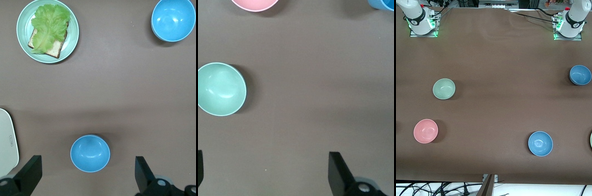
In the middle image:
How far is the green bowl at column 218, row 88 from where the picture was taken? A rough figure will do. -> 57 cm
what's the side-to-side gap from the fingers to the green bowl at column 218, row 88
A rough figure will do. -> Left: 15 cm
